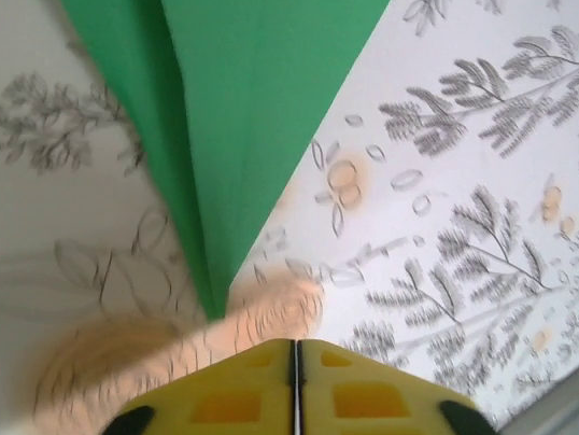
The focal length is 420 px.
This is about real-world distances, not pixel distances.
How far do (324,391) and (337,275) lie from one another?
0.055m

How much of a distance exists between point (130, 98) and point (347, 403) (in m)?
0.069

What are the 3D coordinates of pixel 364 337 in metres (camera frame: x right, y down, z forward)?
(0.024, 0.038, 0.135)

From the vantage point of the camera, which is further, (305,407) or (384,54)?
(384,54)

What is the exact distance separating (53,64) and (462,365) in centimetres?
16.7

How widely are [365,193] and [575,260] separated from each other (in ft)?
0.414

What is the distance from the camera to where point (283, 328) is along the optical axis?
0.118 metres

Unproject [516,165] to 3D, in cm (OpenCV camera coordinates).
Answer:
(7.9, -1.8, 14.5)

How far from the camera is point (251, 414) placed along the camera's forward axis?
0.240 feet

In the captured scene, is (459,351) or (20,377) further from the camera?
(459,351)

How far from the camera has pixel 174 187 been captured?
0.298 ft

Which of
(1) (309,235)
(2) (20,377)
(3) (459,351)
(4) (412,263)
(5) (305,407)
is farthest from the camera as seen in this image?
(3) (459,351)

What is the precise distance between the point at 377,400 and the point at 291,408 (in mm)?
16

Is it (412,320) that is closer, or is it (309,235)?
(309,235)

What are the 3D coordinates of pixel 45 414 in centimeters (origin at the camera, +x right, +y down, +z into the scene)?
(-5.4, 4.4, 9.4)

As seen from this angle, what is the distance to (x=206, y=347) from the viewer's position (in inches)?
4.26

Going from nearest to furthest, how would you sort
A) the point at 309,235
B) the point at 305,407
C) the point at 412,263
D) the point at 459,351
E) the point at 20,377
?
the point at 305,407 < the point at 20,377 < the point at 309,235 < the point at 412,263 < the point at 459,351

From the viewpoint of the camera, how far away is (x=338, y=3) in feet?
0.291

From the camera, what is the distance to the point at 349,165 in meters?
0.112

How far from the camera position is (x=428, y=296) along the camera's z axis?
143 mm

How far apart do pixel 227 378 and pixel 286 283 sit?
0.044 metres

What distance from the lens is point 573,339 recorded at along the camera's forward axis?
0.672 feet

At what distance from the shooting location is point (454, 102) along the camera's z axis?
123 millimetres
